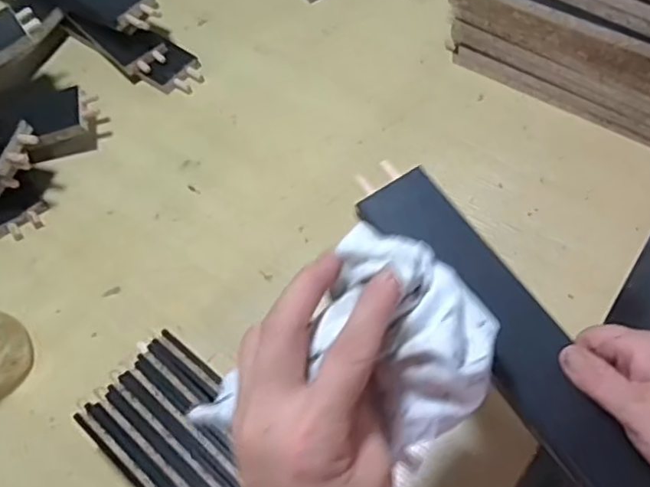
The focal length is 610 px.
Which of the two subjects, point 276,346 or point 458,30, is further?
point 458,30

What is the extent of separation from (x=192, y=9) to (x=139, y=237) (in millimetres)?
329

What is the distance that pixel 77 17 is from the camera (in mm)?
770

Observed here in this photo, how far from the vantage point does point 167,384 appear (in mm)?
521

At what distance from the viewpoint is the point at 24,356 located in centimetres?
61.1

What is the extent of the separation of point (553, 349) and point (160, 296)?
39.1cm

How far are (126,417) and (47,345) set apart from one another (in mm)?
152

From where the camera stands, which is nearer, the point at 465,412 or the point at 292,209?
the point at 465,412

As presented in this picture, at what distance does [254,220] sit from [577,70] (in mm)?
362

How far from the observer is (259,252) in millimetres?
619

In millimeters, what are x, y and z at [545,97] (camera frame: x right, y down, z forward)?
(242, -161, 643)

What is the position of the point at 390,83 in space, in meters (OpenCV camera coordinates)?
(0.076, -0.184, 0.695)

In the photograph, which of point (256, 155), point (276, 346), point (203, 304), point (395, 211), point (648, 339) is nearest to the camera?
point (276, 346)

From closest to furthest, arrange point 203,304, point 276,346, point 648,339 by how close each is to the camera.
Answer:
point 276,346 → point 648,339 → point 203,304

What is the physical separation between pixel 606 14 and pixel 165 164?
0.467 m

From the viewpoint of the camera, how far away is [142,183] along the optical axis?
26.65 inches

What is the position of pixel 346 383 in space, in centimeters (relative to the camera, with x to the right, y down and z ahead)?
(1.0, 5.9, 26.1)

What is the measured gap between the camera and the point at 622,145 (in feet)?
1.971

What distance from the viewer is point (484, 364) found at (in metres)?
0.288

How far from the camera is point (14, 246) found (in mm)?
674

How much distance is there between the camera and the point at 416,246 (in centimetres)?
32.1

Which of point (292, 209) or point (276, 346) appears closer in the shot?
point (276, 346)

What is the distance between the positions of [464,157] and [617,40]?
18.9 cm
